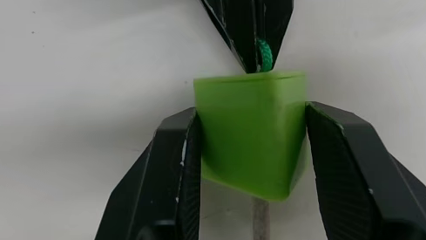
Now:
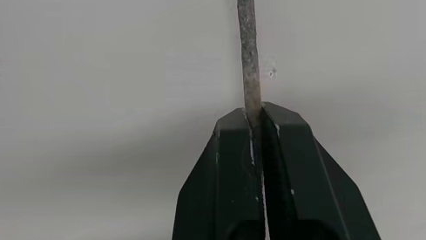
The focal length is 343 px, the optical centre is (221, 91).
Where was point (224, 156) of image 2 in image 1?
on the gripper
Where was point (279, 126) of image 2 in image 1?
on the gripper
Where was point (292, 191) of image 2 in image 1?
on the gripper
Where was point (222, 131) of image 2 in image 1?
on the gripper
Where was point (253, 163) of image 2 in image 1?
on the gripper
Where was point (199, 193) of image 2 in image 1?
on the gripper
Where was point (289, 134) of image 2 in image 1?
on the gripper
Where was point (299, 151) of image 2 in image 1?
on the gripper
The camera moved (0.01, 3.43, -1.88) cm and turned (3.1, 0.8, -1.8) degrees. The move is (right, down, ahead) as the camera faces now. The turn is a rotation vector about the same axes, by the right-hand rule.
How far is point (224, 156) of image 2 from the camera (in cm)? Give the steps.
Same point in image 1: it moves with the camera, so can't triangulate
Depth by eye ≈ 7.0 cm
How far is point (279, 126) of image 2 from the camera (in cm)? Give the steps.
Same point in image 1: it moves with the camera, so can't triangulate
Depth by eye ≈ 7.7 cm
